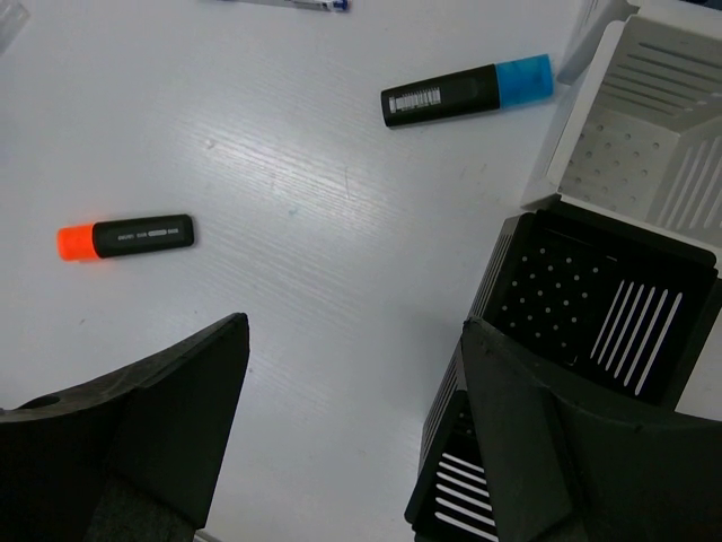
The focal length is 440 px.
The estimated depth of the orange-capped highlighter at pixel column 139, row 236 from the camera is 32.0 centimetres.
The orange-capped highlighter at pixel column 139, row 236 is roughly 2.5 centimetres across.
